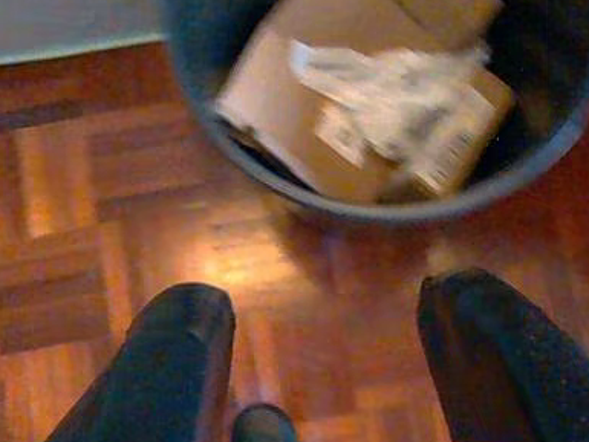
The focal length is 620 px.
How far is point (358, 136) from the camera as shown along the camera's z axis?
0.54 meters

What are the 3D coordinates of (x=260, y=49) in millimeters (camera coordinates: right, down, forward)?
(-27, -141, 527)

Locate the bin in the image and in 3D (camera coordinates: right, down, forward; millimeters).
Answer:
[574, 101], at (177, -75, 387)

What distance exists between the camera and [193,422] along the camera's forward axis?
6.3 cm

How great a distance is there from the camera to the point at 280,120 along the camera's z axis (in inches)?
20.58

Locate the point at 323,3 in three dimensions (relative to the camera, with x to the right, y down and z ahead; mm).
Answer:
(25, -181, 529)

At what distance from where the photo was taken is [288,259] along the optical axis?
662 millimetres

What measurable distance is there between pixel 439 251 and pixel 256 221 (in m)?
0.20

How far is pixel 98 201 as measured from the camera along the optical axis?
68.9 centimetres

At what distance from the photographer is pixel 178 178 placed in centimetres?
68.6

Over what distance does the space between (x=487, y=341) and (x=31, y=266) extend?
68.3cm

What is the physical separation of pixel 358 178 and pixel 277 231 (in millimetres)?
163

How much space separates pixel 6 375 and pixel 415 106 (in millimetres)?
503

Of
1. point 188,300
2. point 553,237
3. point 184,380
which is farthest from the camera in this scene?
point 553,237

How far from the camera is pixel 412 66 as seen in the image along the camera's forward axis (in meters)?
0.53

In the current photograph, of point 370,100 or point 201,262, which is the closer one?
point 370,100

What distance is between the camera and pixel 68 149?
27.56 inches

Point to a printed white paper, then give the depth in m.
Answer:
(395, 101), 0.522 m
